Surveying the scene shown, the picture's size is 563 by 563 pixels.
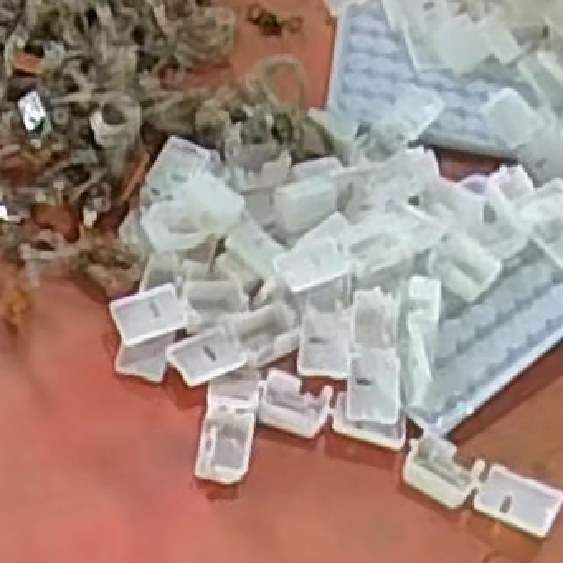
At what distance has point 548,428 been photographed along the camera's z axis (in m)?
0.466

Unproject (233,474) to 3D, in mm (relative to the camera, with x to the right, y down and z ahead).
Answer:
(-17, 70, 421)

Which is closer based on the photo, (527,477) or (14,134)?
(527,477)

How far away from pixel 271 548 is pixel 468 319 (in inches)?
5.29

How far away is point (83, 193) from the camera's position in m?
0.492

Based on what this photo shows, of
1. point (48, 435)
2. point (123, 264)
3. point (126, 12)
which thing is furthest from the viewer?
point (126, 12)

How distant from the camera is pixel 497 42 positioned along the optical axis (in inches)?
23.53

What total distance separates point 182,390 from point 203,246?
0.229 ft

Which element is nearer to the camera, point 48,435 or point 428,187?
point 48,435

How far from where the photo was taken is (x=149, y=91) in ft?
1.760

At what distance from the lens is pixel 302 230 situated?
0.505 metres

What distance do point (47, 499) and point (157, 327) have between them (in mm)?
84

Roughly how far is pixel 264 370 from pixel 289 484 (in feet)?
0.158

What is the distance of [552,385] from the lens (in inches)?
18.94

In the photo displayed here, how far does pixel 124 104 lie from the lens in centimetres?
48.6

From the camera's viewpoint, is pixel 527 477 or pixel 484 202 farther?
pixel 484 202

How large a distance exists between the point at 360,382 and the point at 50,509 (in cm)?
12.7

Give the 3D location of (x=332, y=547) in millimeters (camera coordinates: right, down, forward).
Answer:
(18, 93, 412)

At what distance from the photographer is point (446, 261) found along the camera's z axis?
19.28 inches

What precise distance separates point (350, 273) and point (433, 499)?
0.323 ft

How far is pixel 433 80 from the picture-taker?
23.28 inches

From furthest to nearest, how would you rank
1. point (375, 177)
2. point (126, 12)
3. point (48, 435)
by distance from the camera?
point (126, 12)
point (375, 177)
point (48, 435)

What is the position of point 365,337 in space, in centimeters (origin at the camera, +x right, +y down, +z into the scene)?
(3.2, 2.2, 46.5)
